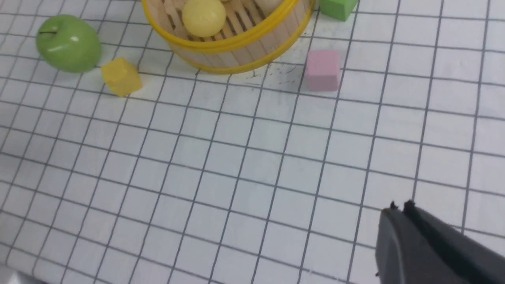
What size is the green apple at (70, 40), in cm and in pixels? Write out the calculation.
Real size ≈ 7.8 cm
Edges: (59, 69), (79, 18)
Size in the image = √((79 − 59)² + (69 − 18)²) = 55 px
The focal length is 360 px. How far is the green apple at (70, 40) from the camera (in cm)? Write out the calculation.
Depth = focal length × real size / size in the image = 360 × 7.8 / 55 = 51.1 cm
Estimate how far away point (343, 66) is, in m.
0.438
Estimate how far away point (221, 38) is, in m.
0.470
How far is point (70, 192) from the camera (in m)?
0.506
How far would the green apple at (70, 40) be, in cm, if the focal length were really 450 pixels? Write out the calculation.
Depth = focal length × real size / size in the image = 450 × 7.8 / 55 = 63.8 cm
